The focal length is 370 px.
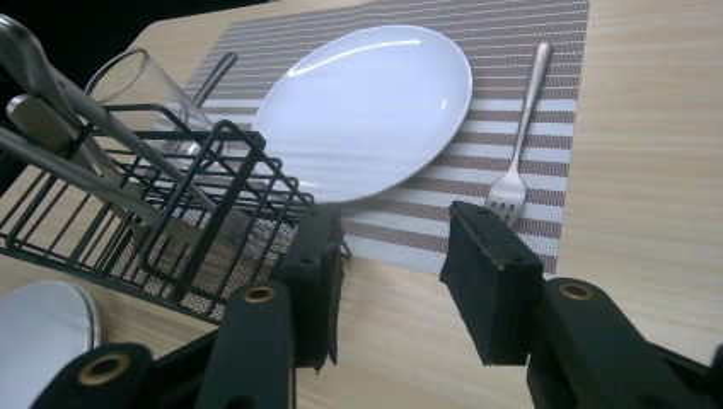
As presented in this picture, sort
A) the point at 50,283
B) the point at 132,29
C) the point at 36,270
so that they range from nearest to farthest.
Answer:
the point at 50,283
the point at 36,270
the point at 132,29

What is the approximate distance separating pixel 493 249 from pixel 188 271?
103 mm

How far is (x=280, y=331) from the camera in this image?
2.35 inches

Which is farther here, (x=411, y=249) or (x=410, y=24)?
(x=410, y=24)

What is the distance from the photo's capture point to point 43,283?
0.335 meters

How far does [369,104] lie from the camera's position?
0.330 metres

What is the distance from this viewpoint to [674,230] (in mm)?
203

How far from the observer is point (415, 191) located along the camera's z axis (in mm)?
273

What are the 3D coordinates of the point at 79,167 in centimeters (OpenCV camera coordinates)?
(-12.8, -1.7, 16.6)

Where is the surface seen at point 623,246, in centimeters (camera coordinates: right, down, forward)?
(14.8, 2.3, 20.8)

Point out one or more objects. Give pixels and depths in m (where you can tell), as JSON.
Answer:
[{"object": "table", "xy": [648, 154], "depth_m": 0.229}, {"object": "black wire basket", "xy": [162, 222]}, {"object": "striped placemat", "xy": [478, 51], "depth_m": 0.326}, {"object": "white plate", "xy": [367, 106], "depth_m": 0.330}, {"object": "glass", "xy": [127, 84]}, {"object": "fork", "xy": [522, 128], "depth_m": 0.265}]

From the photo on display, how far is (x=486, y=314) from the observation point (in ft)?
0.252

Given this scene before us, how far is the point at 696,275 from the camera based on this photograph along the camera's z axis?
189 millimetres

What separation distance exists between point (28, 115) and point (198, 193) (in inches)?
3.26

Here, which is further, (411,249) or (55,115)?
(411,249)

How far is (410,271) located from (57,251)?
1.256 ft

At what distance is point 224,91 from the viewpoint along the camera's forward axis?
438mm
